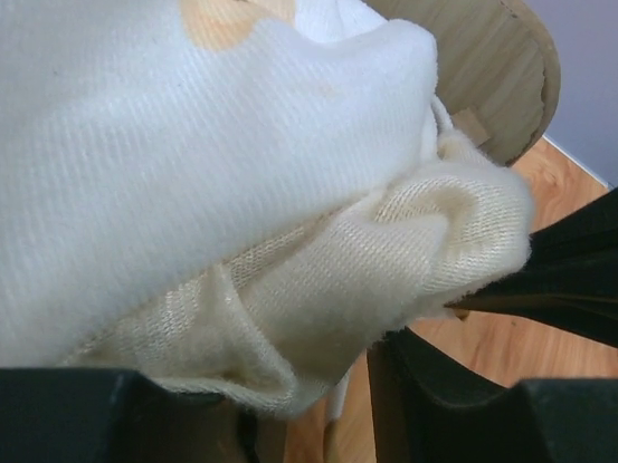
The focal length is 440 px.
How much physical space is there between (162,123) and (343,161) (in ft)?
0.097

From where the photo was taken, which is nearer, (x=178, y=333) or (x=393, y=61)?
(x=178, y=333)

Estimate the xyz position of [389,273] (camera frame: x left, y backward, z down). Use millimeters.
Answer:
(-12, -63, 6)

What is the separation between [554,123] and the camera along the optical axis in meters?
0.476

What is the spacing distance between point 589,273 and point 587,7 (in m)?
0.418

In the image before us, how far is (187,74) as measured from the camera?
0.072 m

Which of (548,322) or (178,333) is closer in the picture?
(178,333)

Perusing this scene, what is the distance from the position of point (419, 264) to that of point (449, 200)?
0.015 metres

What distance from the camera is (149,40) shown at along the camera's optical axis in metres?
0.069

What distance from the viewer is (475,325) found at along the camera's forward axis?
0.828ft

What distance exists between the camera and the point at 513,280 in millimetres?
121

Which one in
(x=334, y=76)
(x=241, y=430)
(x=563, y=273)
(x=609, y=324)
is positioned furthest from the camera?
(x=609, y=324)

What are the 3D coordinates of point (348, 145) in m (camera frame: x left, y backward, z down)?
(-0.007, -0.077, -0.015)

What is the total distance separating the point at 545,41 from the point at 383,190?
0.282ft

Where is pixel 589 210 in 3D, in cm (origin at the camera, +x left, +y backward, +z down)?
(-7.4, -11.1, -0.6)

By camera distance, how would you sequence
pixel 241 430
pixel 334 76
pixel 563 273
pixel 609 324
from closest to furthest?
1. pixel 241 430
2. pixel 334 76
3. pixel 563 273
4. pixel 609 324

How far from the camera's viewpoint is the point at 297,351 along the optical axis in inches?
2.72

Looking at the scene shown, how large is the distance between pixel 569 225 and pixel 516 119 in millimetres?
39

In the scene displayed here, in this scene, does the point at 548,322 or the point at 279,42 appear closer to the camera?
the point at 279,42

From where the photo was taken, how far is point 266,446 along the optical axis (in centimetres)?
8.1

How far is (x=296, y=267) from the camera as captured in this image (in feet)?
0.219

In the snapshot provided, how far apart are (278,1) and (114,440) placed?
8.7 centimetres

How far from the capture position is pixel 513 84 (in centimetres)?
13.0
